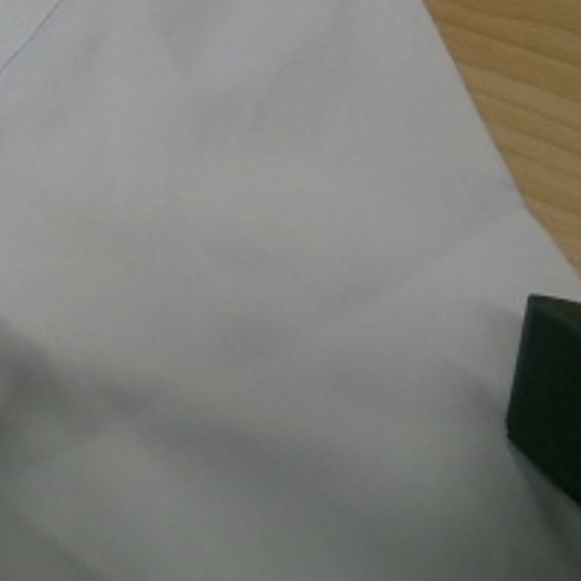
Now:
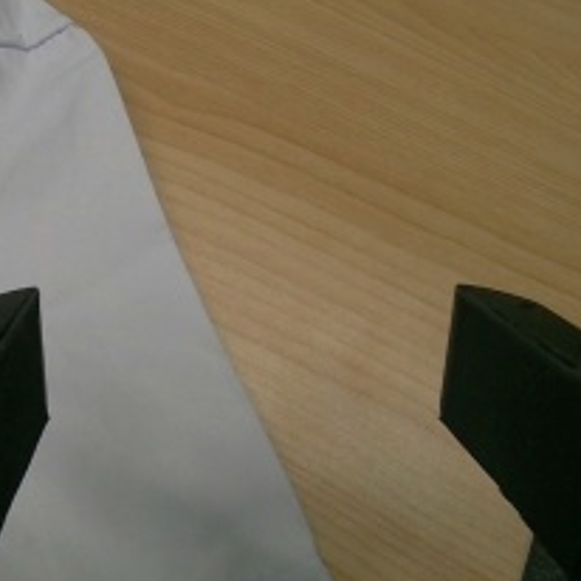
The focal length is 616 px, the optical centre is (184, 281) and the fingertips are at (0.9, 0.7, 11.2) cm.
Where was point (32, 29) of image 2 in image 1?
out of view
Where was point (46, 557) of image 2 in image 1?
out of view
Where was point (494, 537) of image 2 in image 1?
out of view
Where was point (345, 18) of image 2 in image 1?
out of view
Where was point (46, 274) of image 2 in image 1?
[339, 256]
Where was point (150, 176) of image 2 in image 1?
[475, 106]
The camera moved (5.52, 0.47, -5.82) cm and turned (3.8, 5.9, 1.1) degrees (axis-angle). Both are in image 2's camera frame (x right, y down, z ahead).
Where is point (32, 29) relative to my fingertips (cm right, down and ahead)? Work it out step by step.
In image 1: out of view, so can't triangulate
Depth ≈ 21.9 cm
Right of the camera = (x - centre x) · depth / focal length = (32 - 184) · 21.9 / 616 = -5.4 cm
Down from the camera = (y - centre y) · depth / focal length = (29 - 281) · 21.9 / 616 = -9.0 cm
From the fingertips = (right, down, depth) - fingertips = (-5.4, -9.0, 21.9) - (0.9, 0.7, 11.2) = (-6.3, -9.7, 10.7) cm
If I closed now, would that point be between the fingertips? no
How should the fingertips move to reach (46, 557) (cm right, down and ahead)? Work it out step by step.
In image 1: out of view, so can't triangulate
Depth ≈ 13.4 cm
Right of the camera = (x - centre x) · depth / focal length = (46 - 184) · 13.4 / 616 = -3.0 cm
Down from the camera = (y - centre y) · depth / focal length = (557 - 281) · 13.4 / 616 = 6.0 cm
From the fingertips = (right, down, depth) - fingertips = (-3.0, 6.0, 13.4) - (0.9, 0.7, 11.2) = (-3.9, 5.3, 2.2) cm
If I closed now, would that point be between the fingertips? no
